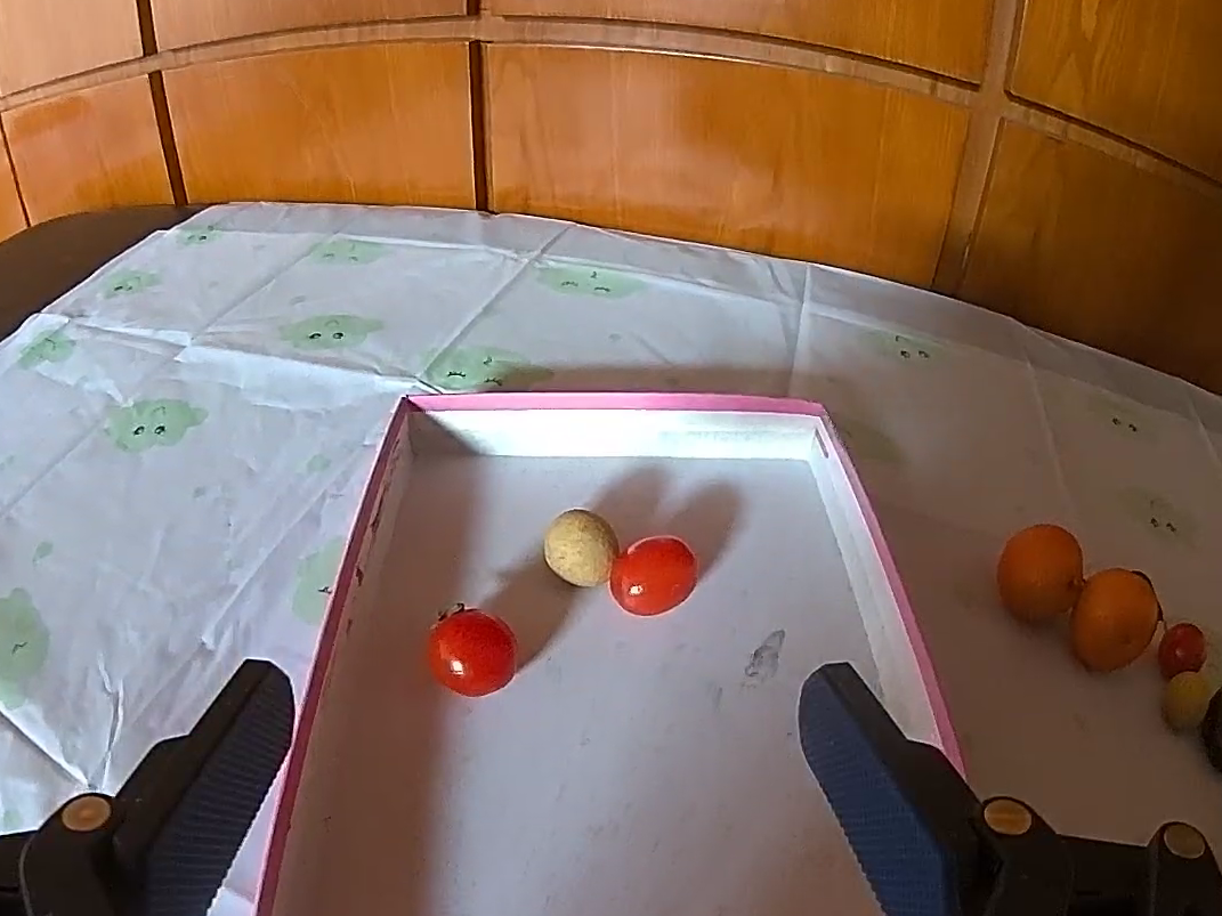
<question>In the picture, is the orange at (1041, 562) further left or further right than the red tomato at (654, 573)?</question>
<answer>right</answer>
<question>Express, in the camera's frame, the shift needed to bring the orange at (1041, 562) to the location of the pale yellow fruit at (579, 542): left/right, up/down, forward/back.</question>
<answer>7.2 inches left, 0.4 inches up and 0.7 inches forward</answer>
<question>In this gripper camera view, is the red tomato at (654, 573) narrow enough to fit between fingers that open to 0.61 inches? Reply YES or NO.</question>
<answer>NO</answer>
<question>Assess: is the pale yellow fruit at (579, 542) too wide for a finger spread of 2 inches? Reply YES or NO.</question>
<answer>NO</answer>
